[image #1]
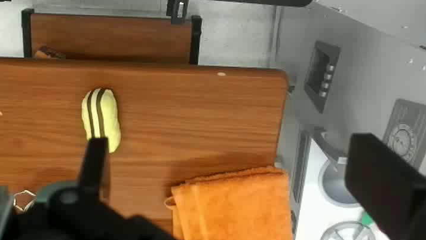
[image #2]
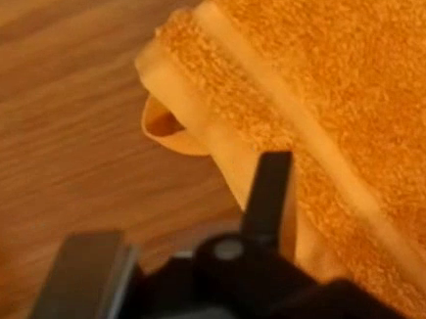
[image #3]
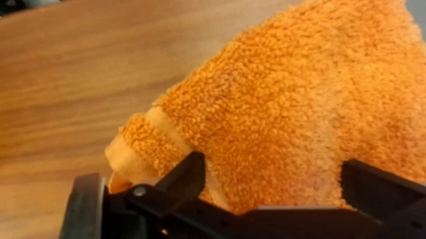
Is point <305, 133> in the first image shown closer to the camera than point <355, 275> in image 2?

no

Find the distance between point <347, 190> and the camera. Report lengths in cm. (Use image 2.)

27.0 centimetres

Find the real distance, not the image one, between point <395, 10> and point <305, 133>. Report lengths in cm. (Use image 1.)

32.7 centimetres

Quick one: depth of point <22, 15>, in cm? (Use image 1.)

119.9 centimetres

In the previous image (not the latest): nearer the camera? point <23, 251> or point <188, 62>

point <188, 62>

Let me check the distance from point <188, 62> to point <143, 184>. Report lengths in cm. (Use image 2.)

7.6 centimetres

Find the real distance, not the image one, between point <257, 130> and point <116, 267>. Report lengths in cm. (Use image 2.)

16.0 centimetres

